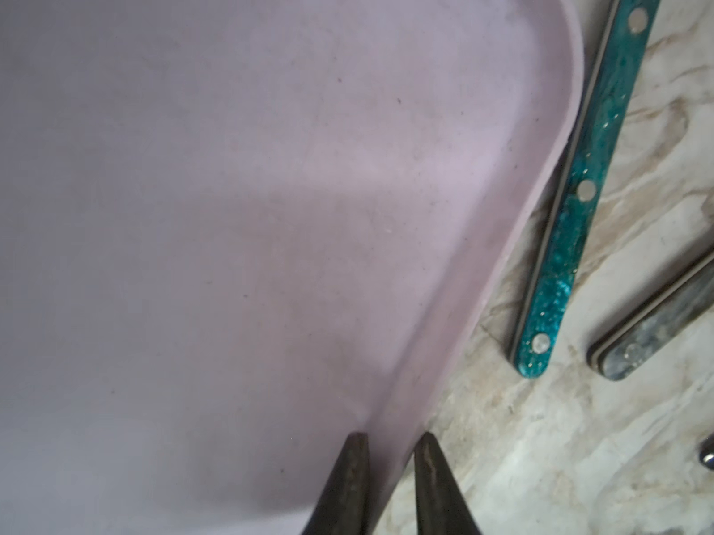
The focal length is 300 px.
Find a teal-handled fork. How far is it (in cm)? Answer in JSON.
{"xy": [575, 198], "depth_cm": 8.9}
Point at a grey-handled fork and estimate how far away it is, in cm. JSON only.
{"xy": [696, 295], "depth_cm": 10.0}
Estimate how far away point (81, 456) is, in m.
0.085
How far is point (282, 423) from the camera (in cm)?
9.0
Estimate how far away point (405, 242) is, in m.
0.089
